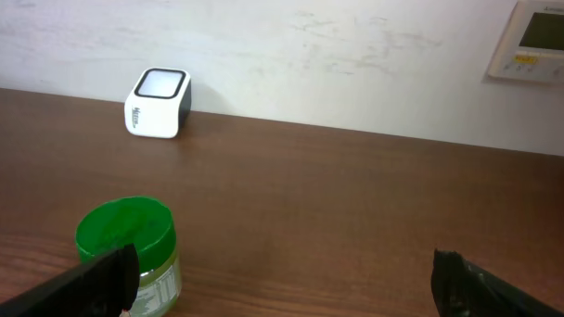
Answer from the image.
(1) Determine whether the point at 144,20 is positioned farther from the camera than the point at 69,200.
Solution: yep
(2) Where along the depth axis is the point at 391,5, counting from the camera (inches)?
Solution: 20in
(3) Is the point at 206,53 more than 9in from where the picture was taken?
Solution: yep
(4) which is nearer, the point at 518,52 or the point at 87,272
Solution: the point at 87,272
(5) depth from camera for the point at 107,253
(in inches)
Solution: 3in
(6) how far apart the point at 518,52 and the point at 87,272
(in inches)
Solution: 27in
